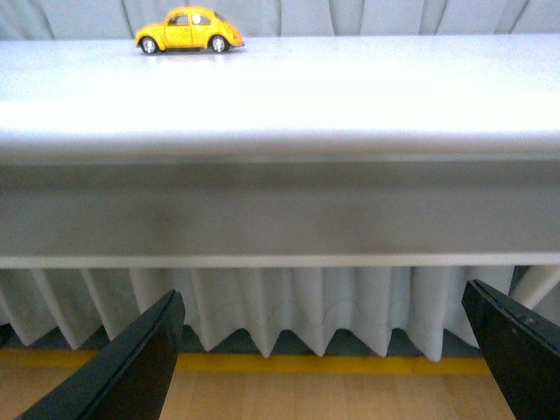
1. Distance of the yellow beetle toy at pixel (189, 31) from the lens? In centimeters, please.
42.6 centimeters
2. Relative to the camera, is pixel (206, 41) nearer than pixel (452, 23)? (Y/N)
Y
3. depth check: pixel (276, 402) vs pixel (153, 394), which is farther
pixel (276, 402)
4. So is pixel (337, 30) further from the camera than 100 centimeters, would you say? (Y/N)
N
